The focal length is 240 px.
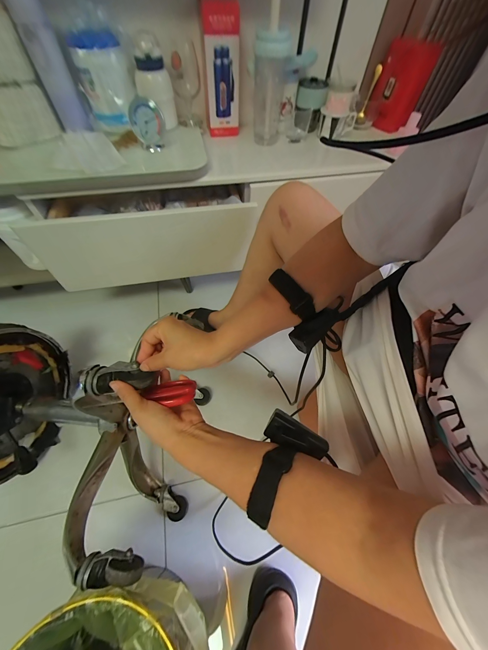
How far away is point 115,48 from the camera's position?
1.660ft

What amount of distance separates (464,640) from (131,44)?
93.8 cm

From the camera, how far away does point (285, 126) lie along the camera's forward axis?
28.25 inches

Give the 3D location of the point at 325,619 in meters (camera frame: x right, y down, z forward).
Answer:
(0.076, 0.274, 0.225)

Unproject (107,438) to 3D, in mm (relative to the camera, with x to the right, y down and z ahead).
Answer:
(-252, 209, 447)

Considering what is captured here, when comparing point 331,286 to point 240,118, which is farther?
point 240,118

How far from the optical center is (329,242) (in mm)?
280

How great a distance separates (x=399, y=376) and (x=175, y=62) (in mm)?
887

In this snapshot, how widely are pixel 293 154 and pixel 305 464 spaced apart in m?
0.828

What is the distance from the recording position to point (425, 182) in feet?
0.656

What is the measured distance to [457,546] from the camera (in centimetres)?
12.2

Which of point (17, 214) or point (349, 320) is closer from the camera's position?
point (349, 320)

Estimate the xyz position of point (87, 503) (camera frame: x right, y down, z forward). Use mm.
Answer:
(-252, 288, 391)

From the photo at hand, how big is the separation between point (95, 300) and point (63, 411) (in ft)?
1.547

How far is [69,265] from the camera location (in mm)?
586

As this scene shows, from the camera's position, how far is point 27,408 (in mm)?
492

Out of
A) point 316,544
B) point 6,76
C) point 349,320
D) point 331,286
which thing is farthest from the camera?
point 6,76

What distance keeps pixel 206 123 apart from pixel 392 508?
956 millimetres

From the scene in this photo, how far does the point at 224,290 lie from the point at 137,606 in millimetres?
795

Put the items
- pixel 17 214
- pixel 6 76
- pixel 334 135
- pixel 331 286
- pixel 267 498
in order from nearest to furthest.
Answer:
pixel 267 498
pixel 331 286
pixel 6 76
pixel 17 214
pixel 334 135

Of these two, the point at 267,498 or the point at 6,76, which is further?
the point at 6,76

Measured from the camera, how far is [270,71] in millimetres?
589

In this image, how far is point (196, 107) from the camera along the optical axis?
0.685 m
